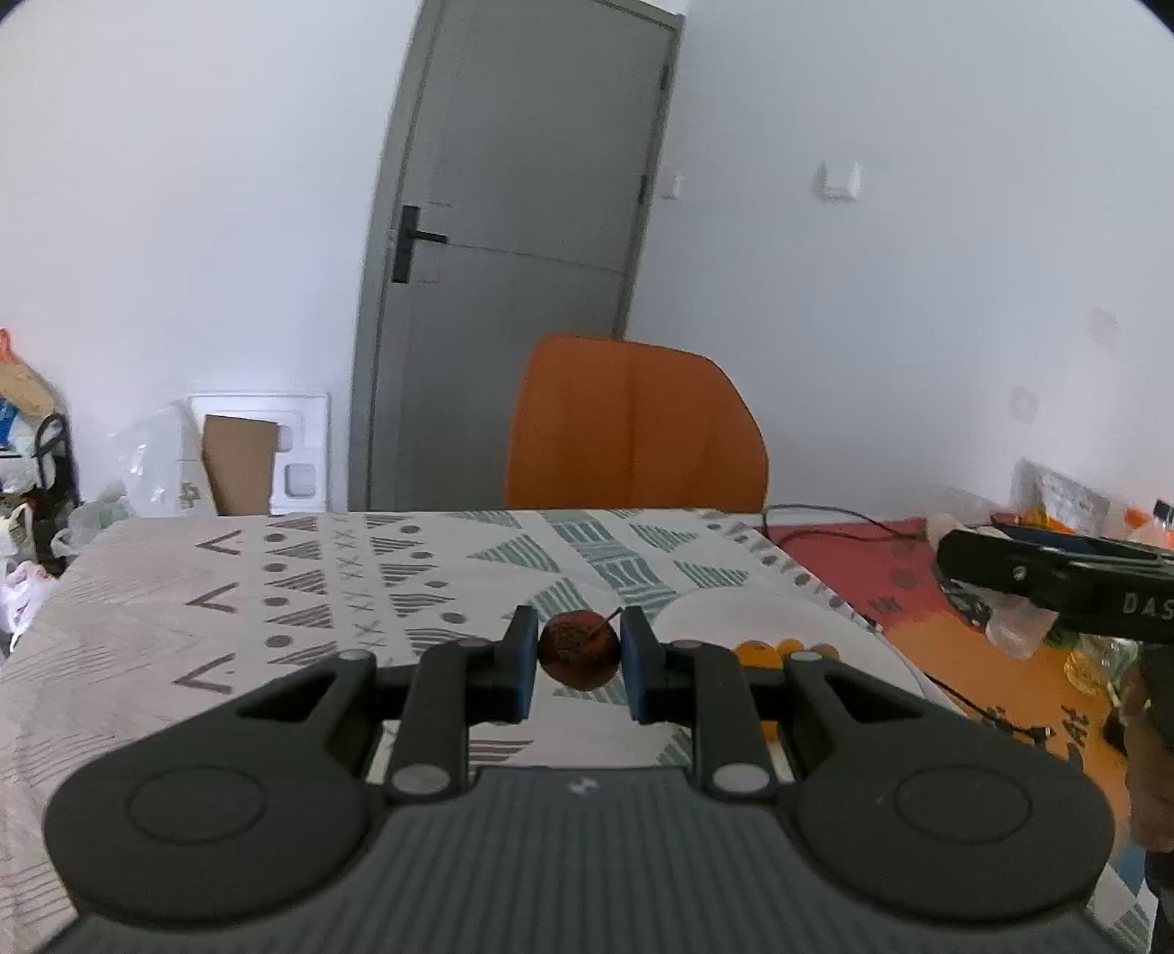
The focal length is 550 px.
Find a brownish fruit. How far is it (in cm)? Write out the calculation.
Position in the image: (577, 647)
Edges: (578, 610), (578, 689)
Size in pixels = 689 - 610 = 79 px
Actual size ≈ 2.0 cm
Distance = focal length * actual size / size in pixels = 550 * 2.0 / 79 = 13.9 cm
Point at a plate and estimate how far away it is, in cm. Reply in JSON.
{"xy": [727, 617], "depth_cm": 39.9}
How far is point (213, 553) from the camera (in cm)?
37.9
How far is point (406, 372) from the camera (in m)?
1.60
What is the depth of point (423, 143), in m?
1.33
